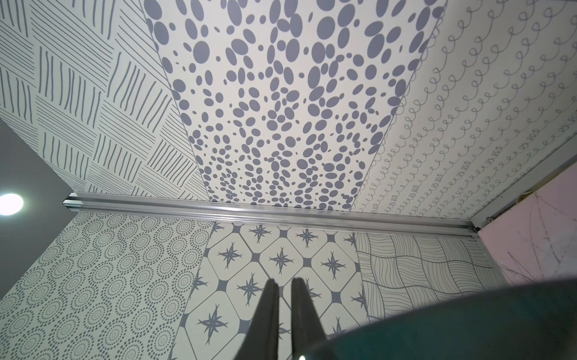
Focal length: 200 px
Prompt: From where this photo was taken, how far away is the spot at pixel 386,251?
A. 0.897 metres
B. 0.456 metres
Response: B. 0.456 metres

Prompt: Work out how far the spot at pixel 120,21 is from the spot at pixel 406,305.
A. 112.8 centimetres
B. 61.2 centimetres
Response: B. 61.2 centimetres

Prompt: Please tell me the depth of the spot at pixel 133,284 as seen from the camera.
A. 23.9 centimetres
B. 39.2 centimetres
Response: B. 39.2 centimetres

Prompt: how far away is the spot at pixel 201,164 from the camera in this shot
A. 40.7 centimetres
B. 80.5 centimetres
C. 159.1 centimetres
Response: A. 40.7 centimetres

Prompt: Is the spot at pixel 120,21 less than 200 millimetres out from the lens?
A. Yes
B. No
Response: B. No

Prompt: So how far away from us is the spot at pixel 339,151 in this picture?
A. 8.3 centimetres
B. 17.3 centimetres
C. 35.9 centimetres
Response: C. 35.9 centimetres

